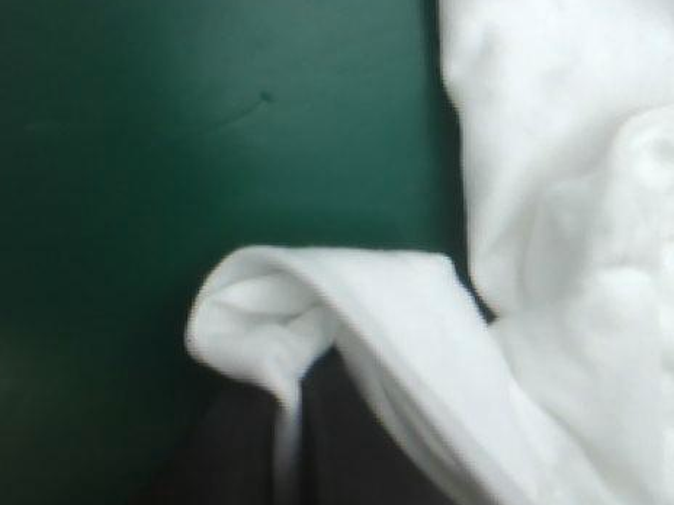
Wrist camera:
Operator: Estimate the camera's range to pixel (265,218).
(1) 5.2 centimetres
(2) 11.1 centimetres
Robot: 2
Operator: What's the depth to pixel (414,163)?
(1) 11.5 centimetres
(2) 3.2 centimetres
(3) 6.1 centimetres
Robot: 1
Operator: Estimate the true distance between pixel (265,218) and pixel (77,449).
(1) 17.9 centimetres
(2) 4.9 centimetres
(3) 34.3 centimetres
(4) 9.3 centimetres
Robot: 2
